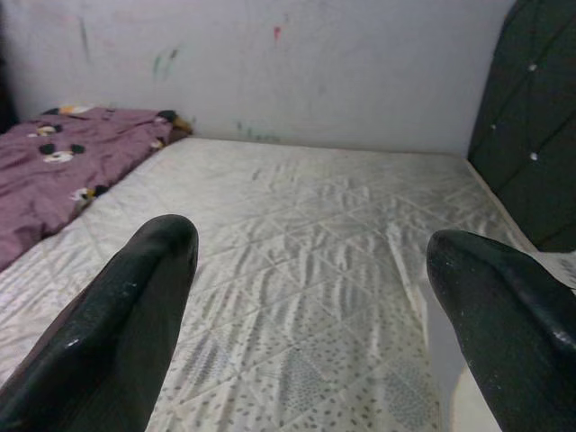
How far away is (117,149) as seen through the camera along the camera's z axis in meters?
1.232

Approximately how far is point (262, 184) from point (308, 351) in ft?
1.993

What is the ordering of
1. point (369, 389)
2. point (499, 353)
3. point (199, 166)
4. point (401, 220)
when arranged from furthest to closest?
point (199, 166) > point (401, 220) > point (369, 389) > point (499, 353)

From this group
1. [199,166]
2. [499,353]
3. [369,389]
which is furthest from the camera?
[199,166]

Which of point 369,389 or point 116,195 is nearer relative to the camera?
point 369,389

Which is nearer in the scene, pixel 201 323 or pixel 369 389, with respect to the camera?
pixel 369 389

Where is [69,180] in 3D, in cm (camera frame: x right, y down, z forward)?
(-62.4, -10.1, 103.7)

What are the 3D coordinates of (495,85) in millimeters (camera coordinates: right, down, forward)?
(620, -393, 1098)

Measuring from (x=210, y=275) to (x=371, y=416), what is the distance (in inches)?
15.29

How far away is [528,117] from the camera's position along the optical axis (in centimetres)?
90.0

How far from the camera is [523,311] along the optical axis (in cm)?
6.5

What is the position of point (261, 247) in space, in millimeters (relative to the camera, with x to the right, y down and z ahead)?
(-63, 69, 818)

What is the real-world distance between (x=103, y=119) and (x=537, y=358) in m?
1.580

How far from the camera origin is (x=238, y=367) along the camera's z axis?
550 mm

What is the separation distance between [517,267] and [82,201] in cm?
105.8

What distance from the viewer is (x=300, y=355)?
573 millimetres

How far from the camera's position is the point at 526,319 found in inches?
2.53

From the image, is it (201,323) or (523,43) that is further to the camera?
(523,43)

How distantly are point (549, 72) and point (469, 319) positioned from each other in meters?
0.997

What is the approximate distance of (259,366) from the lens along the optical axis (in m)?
0.553

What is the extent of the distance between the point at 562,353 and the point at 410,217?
0.923 meters

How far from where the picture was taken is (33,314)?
63.4 centimetres

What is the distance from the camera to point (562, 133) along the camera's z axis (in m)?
0.770
